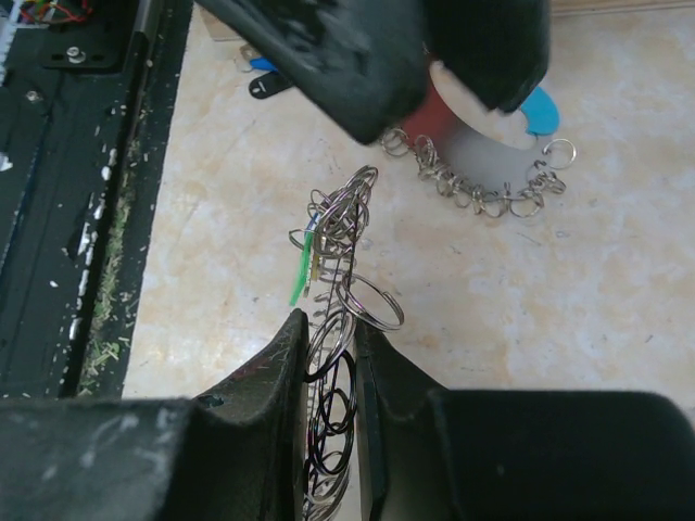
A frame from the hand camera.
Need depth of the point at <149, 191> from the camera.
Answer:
~13.8 in
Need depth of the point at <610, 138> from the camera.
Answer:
~13.4 in
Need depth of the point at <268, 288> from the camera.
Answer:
~12.1 in
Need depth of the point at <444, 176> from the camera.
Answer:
~12.9 in
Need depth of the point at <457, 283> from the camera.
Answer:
~12.0 in
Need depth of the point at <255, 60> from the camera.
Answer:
~14.5 in
